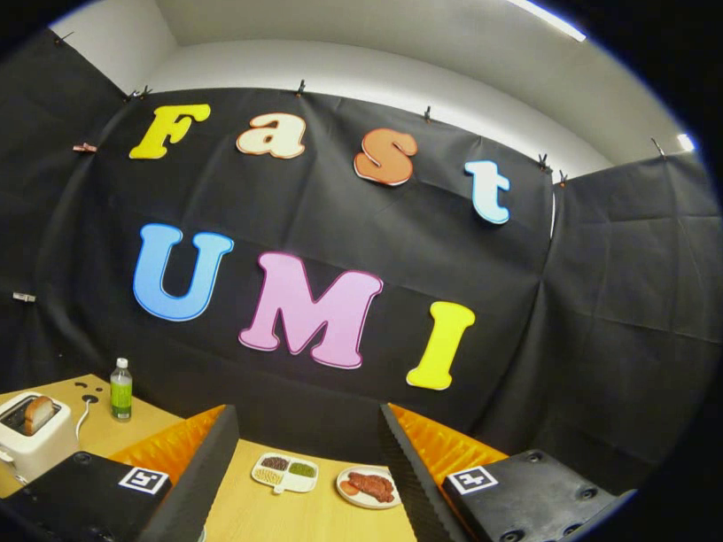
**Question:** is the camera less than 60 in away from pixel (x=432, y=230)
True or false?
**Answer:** True

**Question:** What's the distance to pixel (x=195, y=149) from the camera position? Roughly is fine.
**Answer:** It's 83 cm away.

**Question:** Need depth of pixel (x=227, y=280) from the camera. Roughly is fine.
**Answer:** 77 cm.

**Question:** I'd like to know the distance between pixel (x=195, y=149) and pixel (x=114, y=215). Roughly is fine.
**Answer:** Straight line: 40 cm.

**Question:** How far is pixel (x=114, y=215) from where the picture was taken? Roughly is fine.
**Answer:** About 74 cm from the camera.

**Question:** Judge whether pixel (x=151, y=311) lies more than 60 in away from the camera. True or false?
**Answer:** False

